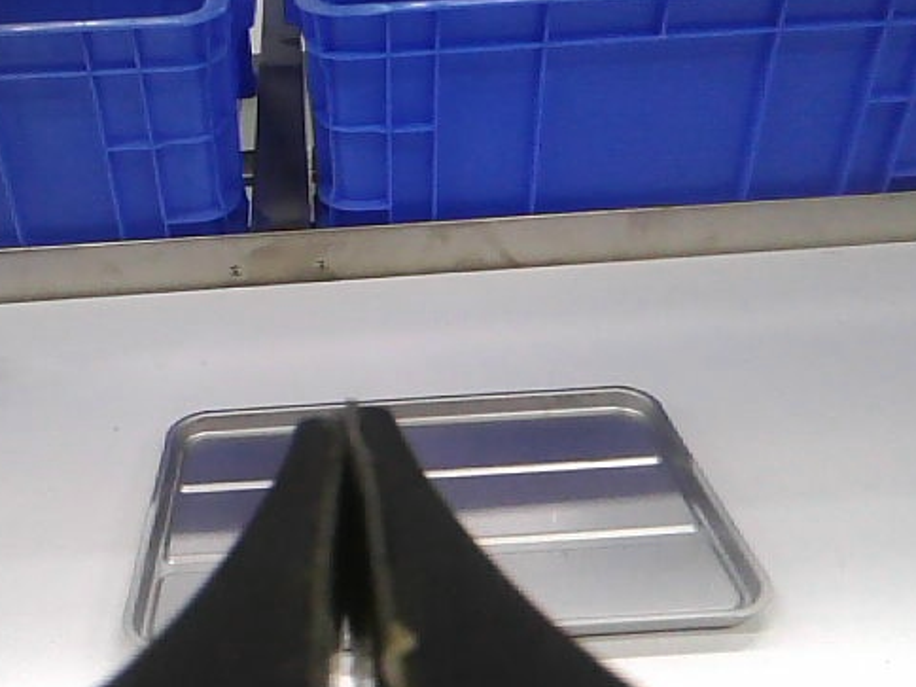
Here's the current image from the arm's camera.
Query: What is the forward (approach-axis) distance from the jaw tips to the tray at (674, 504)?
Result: Something like 23.6 centimeters.
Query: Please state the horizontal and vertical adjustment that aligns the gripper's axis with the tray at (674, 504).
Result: It's 14.2 centimeters right and 17.9 centimeters down in the gripper's frame.
